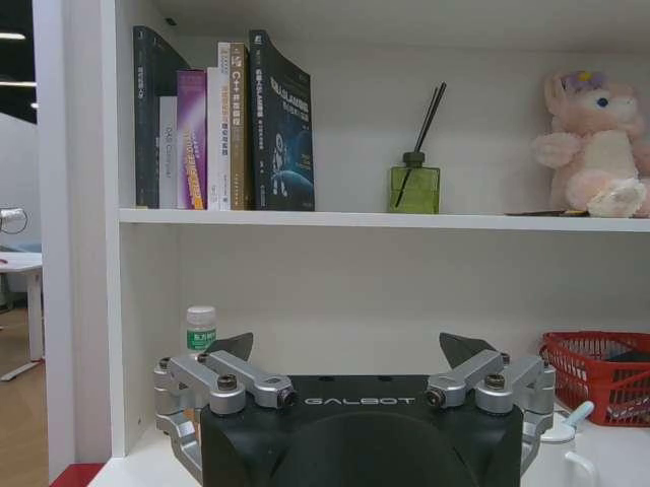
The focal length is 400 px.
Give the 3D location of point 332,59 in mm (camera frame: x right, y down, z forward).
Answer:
(12, -352, 739)

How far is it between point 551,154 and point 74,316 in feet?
3.016

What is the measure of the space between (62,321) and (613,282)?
3.581 feet

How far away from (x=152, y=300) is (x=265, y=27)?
1.526 feet

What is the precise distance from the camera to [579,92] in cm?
69.7

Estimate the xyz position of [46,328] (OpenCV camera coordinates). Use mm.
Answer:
(-515, 146, 732)

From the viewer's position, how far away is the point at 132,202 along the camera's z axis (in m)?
0.561

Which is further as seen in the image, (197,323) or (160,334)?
(160,334)

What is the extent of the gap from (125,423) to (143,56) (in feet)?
1.672

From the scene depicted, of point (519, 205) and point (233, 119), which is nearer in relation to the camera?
point (233, 119)

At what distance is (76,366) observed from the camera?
0.777m

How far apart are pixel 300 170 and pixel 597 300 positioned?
0.652 meters

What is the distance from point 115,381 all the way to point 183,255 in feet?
0.932

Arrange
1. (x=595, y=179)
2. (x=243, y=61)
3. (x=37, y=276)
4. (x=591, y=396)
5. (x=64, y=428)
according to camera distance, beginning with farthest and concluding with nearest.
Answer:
(x=37, y=276) → (x=64, y=428) → (x=591, y=396) → (x=595, y=179) → (x=243, y=61)

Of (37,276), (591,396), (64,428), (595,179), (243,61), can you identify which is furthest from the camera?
(37,276)

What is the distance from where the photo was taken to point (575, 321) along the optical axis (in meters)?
0.806

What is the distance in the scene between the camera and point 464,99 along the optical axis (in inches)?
29.87

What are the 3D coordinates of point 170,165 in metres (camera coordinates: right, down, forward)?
(-0.231, -0.124, 0.591)

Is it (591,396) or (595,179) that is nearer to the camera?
(595,179)

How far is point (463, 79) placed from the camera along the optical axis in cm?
75.4

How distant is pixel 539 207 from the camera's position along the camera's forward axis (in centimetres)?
68.6

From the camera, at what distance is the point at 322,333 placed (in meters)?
0.787

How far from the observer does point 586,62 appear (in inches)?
29.89
